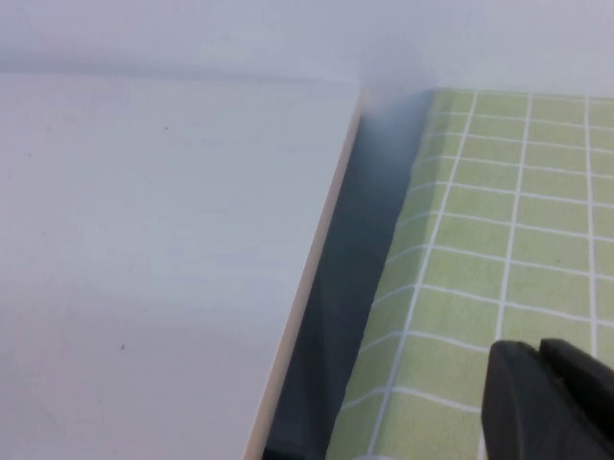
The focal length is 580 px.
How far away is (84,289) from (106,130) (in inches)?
8.77

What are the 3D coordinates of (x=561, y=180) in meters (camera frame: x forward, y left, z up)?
(0.425, -0.188, 0.041)

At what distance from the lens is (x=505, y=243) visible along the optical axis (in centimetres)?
37.2

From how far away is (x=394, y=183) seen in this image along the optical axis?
0.64 meters

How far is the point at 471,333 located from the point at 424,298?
0.03m

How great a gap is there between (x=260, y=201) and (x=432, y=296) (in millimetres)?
166

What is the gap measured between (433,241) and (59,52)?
47.7cm

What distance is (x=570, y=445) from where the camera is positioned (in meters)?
0.07

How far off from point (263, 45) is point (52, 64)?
0.25 meters

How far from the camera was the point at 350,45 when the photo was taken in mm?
550

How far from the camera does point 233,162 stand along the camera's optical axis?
0.49m

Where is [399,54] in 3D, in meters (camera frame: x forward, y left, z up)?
(0.544, -0.090, 0.172)

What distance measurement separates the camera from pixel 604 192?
0.41 metres

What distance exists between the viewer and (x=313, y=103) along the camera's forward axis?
22.57 inches

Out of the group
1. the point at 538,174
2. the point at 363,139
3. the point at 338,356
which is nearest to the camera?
the point at 538,174

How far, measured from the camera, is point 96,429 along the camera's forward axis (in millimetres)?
296

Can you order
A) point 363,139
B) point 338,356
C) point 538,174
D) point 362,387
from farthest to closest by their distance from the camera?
point 338,356 > point 363,139 > point 538,174 > point 362,387

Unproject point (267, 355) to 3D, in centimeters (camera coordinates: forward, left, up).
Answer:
(32.8, 2.1, -6.7)

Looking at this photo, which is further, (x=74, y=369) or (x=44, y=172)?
(x=44, y=172)

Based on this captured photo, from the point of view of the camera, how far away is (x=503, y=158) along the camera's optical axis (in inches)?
17.81

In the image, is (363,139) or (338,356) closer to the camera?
(363,139)

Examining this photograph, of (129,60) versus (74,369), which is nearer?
(74,369)

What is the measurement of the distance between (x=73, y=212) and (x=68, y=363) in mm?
155
